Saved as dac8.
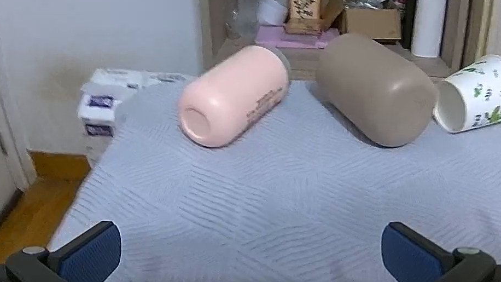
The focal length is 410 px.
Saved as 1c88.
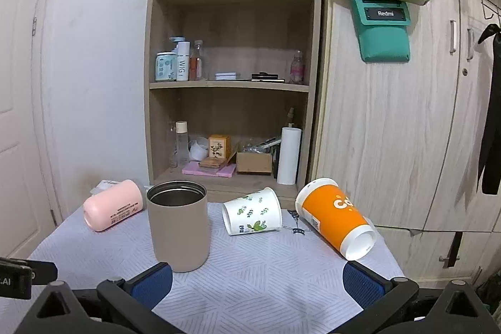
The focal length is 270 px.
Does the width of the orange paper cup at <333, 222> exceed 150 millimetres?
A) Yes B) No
B)
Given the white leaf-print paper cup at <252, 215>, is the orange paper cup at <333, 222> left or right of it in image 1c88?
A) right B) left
A)
